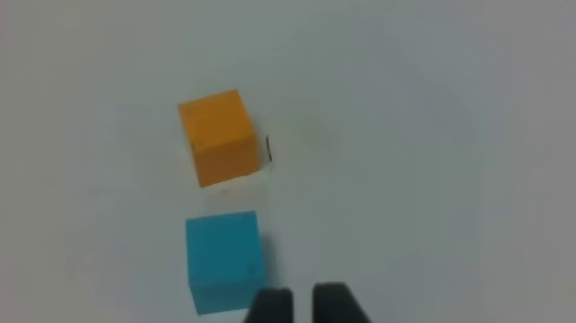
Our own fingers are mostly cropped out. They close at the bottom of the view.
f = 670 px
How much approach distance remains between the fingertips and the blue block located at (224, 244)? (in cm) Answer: About 21.2 centimetres.
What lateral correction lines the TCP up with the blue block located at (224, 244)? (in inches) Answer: Left 0.9 inches.
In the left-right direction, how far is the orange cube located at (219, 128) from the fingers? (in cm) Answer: Left 2.7 centimetres.
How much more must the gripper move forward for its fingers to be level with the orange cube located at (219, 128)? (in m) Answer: About 0.279 metres.
